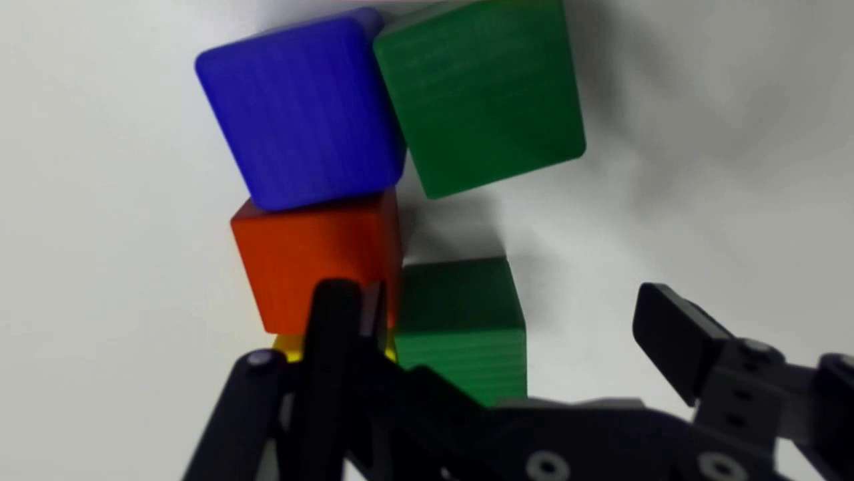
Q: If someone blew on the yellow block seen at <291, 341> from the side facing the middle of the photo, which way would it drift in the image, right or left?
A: left
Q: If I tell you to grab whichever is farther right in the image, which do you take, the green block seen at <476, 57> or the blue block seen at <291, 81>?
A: the green block
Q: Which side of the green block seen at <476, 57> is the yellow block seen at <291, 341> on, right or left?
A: left
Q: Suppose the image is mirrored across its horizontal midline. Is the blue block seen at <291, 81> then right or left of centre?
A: left
